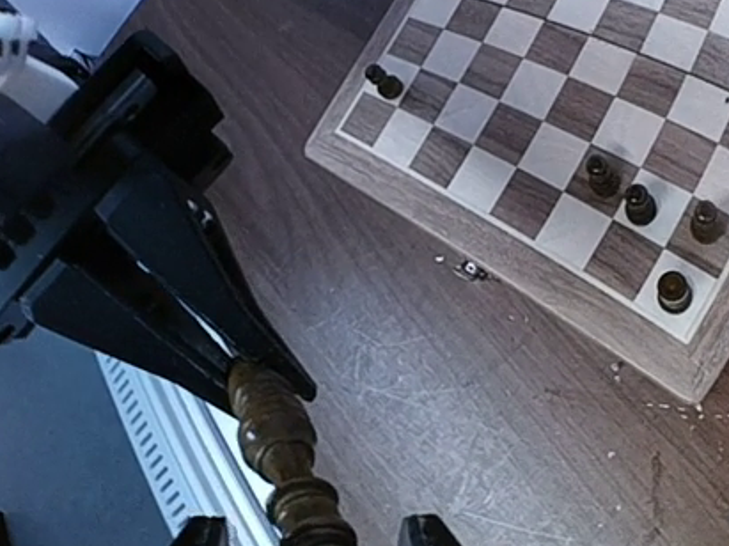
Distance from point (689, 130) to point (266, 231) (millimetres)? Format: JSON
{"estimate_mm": 290}
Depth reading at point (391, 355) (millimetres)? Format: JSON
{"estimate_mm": 359}
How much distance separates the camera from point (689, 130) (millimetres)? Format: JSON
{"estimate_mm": 268}
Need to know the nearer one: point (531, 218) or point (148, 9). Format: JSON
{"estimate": "point (531, 218)"}
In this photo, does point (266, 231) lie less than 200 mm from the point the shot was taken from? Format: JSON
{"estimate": false}
